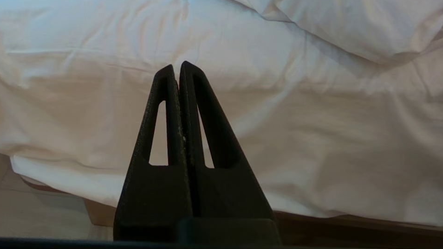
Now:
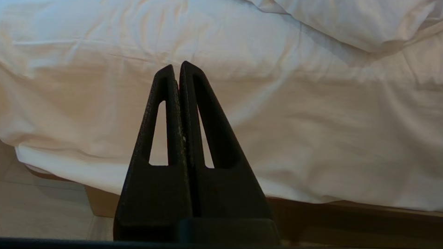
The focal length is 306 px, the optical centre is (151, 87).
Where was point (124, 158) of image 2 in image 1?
[122, 168]
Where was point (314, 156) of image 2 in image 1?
[319, 170]
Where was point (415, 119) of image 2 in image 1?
[426, 132]
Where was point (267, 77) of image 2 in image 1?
[271, 88]
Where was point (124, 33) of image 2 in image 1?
[121, 41]
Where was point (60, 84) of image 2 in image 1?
[56, 94]
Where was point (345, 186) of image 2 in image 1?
[352, 200]
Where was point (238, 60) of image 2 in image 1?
[241, 70]
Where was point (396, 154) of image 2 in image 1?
[405, 168]
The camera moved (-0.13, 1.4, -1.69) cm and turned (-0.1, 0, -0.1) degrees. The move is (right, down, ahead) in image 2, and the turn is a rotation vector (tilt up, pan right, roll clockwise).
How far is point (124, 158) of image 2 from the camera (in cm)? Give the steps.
Same point in image 1: (122, 168)
Lens distortion: small
Without the rotation = (122, 168) rotated by (0.1, 0, 0.1) degrees = (122, 167)
Disparity in y = 167 - 158 = 9 px, too small to triangulate
Estimated depth ≈ 52.3 cm
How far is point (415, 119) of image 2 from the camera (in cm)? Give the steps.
Same point in image 1: (426, 132)
Lens distortion: small
Without the rotation = (426, 132) rotated by (0.1, 0, 0.1) degrees = (426, 132)
Disparity in y = 132 - 119 = 13 px
Pixels from centre = 132 - 87 = 45 px
Depth = (focal length × move down - pixels from centre × move ahead) / disparity = (306 × 1.4 - 45 × (-1.69)) / 13 = (428.4 - (-76.05)) / 13 = 504.45 / 13 = 38.8 cm
